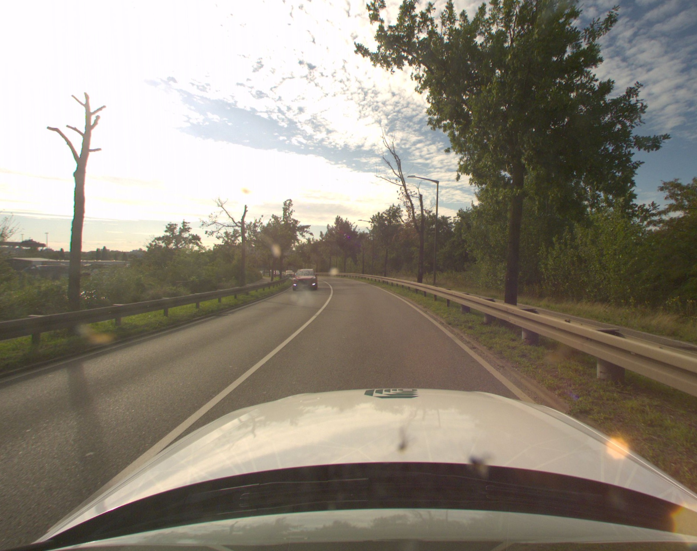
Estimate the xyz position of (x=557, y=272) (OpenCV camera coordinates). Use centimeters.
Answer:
(1171, -16, 1673)

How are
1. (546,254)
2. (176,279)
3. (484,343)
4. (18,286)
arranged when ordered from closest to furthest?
(484,343) → (18,286) → (546,254) → (176,279)

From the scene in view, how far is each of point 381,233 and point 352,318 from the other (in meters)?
20.7

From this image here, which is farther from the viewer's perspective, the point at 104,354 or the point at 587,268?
the point at 587,268

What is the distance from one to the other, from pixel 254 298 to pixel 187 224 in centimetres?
2277

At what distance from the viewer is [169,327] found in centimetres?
980

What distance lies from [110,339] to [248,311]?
5851mm

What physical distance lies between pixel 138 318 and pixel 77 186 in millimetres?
4197

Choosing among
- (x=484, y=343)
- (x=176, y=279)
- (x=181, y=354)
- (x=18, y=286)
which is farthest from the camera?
(x=176, y=279)

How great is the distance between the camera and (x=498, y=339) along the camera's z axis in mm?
5836

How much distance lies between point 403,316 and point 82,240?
8.44 metres

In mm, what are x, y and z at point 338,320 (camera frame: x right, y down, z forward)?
(-246, 1356, 10022)

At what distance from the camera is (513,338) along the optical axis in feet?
19.3

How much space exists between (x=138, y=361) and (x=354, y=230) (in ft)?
164

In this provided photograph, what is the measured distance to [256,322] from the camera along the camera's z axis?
1043 centimetres

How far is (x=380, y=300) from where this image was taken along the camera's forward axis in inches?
626

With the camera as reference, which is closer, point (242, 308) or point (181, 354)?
point (181, 354)

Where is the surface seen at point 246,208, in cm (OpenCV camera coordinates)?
(-587, -387, 1967)

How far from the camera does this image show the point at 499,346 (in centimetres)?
527

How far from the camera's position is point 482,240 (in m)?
19.1

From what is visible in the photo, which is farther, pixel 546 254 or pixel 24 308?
pixel 546 254

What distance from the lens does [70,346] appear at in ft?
22.9

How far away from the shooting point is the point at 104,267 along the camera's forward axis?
1690 cm
